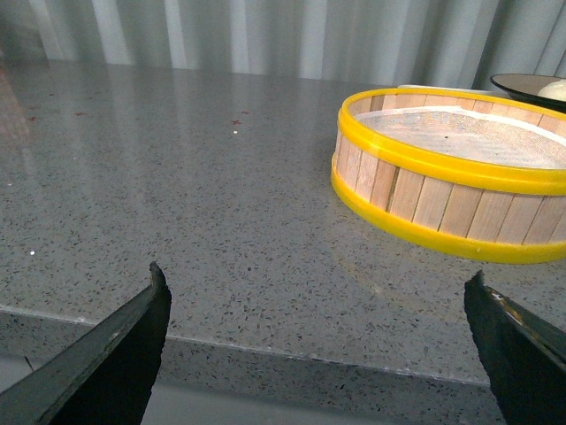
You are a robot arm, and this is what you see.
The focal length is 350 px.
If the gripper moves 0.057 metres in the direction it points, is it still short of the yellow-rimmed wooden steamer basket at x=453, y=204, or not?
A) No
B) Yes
B
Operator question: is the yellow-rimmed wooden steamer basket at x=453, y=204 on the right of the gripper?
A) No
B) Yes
B
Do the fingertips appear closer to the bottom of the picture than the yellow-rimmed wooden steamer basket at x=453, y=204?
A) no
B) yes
B
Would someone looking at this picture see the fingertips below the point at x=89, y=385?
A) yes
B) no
B
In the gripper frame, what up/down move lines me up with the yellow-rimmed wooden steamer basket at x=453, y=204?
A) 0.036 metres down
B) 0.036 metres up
A
